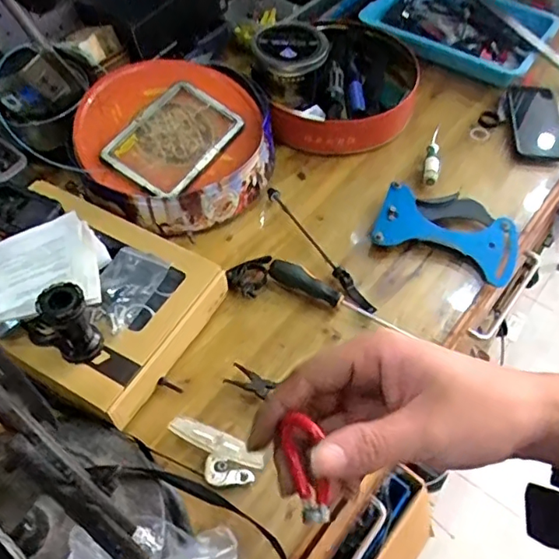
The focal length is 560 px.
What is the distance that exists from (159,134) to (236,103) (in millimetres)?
127

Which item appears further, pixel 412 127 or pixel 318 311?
pixel 412 127

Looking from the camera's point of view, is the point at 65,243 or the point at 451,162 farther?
the point at 451,162

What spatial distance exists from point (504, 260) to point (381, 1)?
0.53 metres

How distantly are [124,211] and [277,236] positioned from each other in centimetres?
21.7

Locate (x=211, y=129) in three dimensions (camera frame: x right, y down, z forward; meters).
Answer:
(-0.101, -0.223, 0.836)

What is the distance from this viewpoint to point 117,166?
768 mm

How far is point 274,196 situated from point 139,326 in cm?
29.2

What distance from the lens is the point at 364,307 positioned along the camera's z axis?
0.72 meters

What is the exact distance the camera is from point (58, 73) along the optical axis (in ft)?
2.70

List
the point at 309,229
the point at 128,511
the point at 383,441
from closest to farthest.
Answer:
the point at 383,441
the point at 128,511
the point at 309,229

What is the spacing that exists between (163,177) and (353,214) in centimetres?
27.6

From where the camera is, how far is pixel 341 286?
74.8 centimetres

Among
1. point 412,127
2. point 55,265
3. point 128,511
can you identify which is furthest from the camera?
point 412,127

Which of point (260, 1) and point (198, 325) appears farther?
point (260, 1)

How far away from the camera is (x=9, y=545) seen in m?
0.34

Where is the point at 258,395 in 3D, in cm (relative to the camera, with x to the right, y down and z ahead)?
(-2.4, 13.4, 65.2)

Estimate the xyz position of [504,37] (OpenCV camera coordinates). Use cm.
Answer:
(34.2, -36.8, 85.7)

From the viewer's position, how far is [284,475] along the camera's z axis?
0.29 meters

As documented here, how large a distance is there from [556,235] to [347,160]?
0.89 meters

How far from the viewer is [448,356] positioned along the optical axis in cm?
28.1

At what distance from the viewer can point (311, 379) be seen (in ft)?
0.93

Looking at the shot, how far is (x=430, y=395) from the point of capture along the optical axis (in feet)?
0.87
